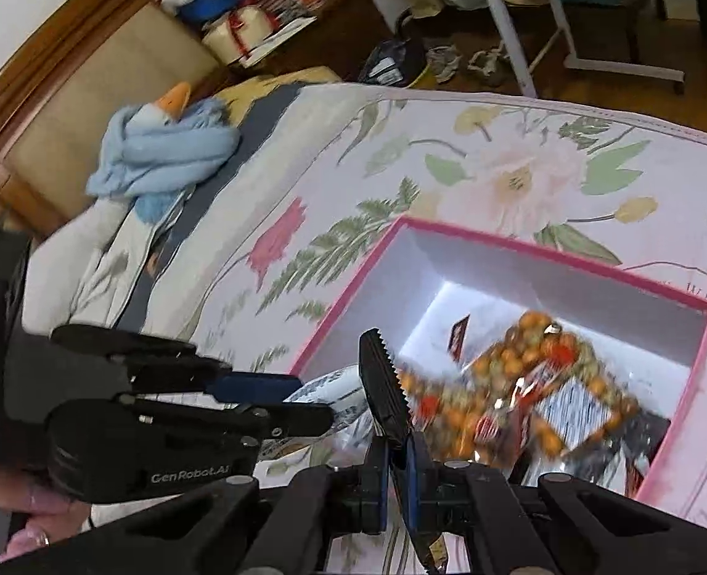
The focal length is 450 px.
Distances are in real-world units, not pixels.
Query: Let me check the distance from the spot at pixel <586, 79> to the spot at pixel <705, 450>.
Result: Roughly 49.8 inches in a straight line.
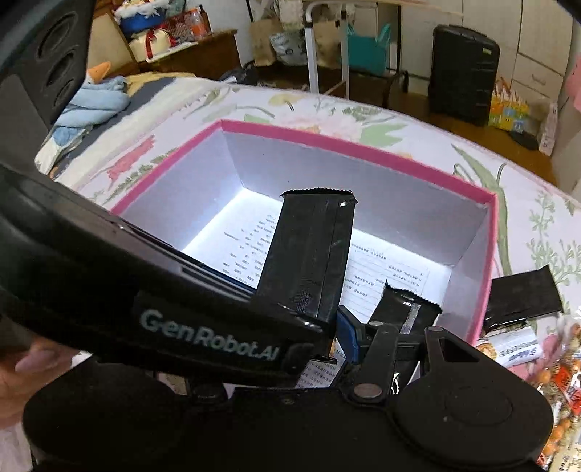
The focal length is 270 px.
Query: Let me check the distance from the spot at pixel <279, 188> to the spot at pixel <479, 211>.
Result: Roughly 8.5 inches in a straight line.
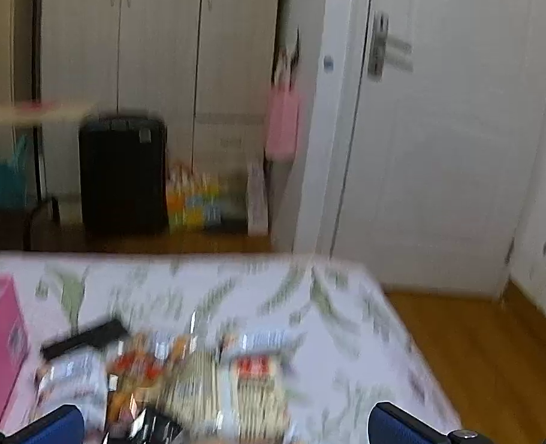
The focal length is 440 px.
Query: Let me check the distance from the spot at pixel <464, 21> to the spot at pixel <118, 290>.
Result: Roughly 57.6 inches in a straight line.
